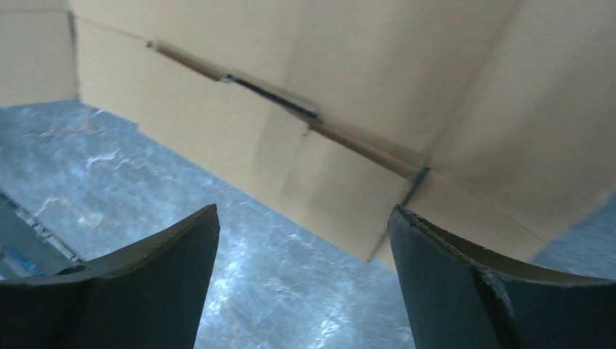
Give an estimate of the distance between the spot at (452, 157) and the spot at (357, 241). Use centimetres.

6.6 cm

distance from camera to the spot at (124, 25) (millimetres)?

194 mm

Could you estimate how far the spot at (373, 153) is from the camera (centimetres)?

15.9 cm

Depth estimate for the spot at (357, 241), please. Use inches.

6.9 in

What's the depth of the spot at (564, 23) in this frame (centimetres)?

12.1 cm

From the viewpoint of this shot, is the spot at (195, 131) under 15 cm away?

No

